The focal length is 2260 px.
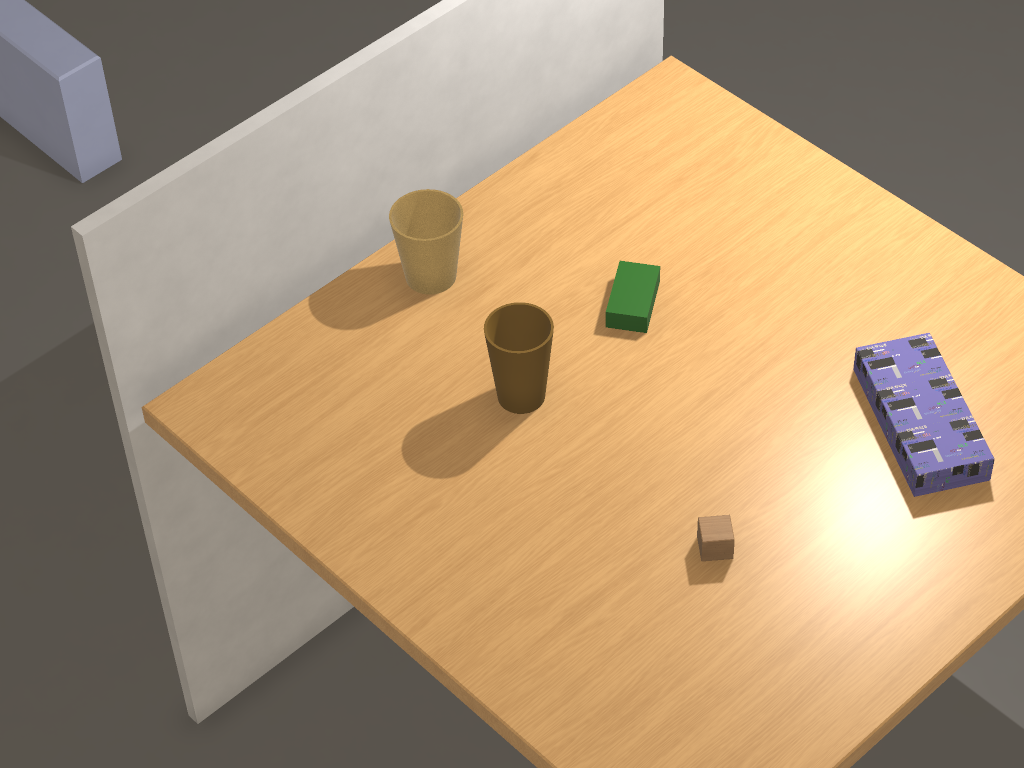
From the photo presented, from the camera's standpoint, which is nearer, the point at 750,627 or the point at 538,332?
the point at 750,627

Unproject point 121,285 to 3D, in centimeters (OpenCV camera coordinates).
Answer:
(-41.8, -10.5, 242.2)

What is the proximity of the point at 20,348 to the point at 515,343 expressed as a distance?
4.089 ft

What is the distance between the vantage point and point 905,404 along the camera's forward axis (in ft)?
7.996

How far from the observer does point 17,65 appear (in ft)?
11.977

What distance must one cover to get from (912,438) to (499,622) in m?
0.486

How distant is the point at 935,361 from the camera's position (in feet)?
8.129

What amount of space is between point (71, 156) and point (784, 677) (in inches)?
73.55

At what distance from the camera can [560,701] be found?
2.238m

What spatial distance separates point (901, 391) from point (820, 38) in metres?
1.591

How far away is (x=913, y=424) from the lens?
2.418 m

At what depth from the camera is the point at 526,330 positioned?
2.475m

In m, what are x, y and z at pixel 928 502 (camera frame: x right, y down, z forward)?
(0.440, 0.125, 2.393)

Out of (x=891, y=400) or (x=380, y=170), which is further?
(x=380, y=170)

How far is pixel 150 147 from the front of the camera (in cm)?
377.8

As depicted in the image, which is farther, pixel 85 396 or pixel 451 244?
pixel 85 396

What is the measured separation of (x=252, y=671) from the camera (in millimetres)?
3033
